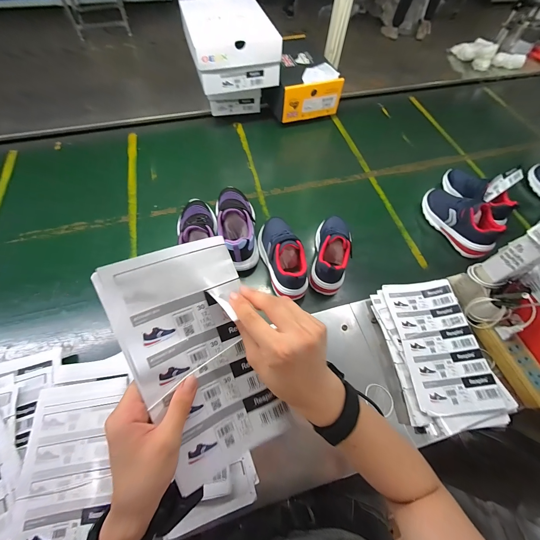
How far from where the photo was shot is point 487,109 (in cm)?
108.0

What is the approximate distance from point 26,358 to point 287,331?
0.534m

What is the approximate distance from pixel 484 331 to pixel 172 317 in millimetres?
580

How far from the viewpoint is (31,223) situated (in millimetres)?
693

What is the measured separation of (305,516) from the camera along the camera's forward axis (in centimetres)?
35.0

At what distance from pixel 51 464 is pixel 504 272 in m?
0.805

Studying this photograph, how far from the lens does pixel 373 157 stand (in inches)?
33.49

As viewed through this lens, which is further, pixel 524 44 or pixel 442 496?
pixel 524 44

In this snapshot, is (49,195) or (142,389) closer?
(142,389)

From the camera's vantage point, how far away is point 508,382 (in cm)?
46.9

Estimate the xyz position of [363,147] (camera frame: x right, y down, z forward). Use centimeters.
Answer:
(32.3, -42.5, 87.0)

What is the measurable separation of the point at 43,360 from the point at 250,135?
2.864 ft

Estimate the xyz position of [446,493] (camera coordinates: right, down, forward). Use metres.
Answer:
(0.190, 0.240, 0.271)

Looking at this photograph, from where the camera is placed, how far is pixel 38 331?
0.516 meters

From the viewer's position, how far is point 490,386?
1.424 ft

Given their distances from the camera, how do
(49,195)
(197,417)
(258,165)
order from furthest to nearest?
1. (258,165)
2. (49,195)
3. (197,417)

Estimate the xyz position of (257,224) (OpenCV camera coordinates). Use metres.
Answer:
(-0.034, -0.123, 0.681)

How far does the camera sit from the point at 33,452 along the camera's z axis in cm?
37.8

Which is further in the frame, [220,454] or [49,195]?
[49,195]

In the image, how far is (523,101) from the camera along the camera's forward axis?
1.086 metres

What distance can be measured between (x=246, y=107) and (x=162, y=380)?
0.878m

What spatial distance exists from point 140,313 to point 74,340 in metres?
0.392

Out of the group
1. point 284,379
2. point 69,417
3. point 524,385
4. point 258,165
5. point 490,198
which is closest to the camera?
point 284,379
